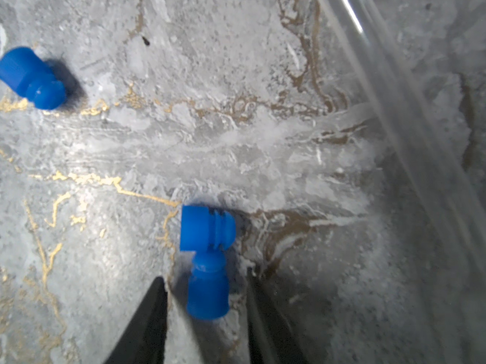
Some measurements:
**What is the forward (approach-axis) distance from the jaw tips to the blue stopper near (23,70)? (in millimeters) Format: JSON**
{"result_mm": 30}

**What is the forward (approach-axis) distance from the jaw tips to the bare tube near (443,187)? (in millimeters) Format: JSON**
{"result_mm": 21}

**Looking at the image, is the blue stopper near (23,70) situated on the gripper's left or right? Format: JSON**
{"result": "left"}

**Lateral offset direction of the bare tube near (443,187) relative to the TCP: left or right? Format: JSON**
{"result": "right"}

